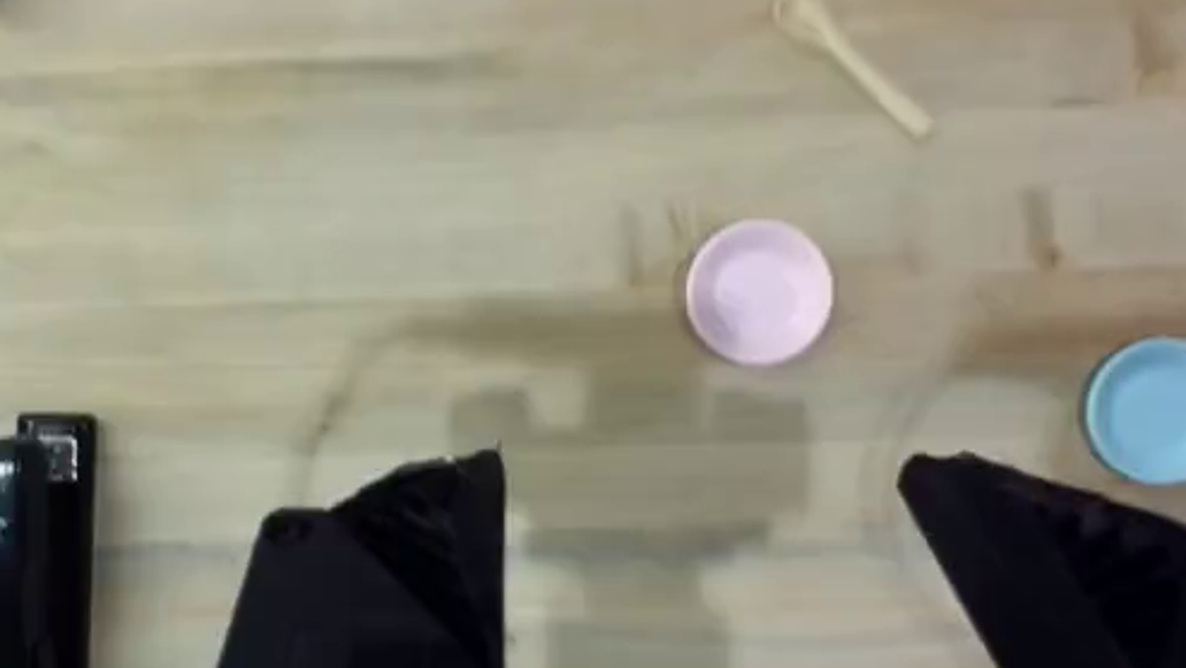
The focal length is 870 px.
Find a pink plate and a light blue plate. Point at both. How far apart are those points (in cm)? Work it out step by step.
Pink plate: at (759, 291), depth ≈ 48.5 cm
Light blue plate: at (1160, 407), depth ≈ 47.9 cm
Difference in the image plane ≈ 22.7 cm
Depth difference = 48.5 - 47.9 = 0.6 cm
Total distance = √(difference in the image plane² + depth difference²) = √(22.7² + 0.6²) = 22.7 cm
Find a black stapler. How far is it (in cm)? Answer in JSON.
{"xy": [37, 568], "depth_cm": 47.0}
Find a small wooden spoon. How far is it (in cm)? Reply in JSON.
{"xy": [848, 58], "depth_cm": 48.2}
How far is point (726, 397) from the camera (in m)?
0.49
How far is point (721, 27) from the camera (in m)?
0.49
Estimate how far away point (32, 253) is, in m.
0.51
